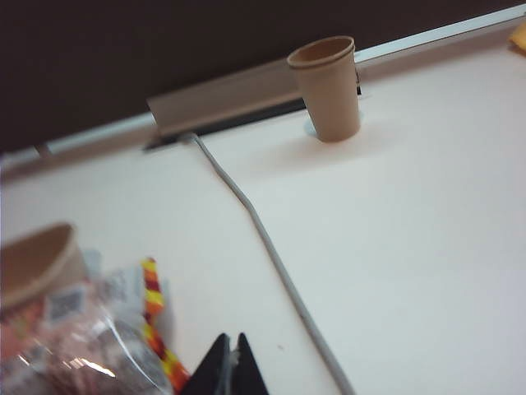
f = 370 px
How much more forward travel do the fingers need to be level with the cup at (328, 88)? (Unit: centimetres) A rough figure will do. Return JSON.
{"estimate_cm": 34}
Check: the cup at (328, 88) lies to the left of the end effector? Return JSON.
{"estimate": false}
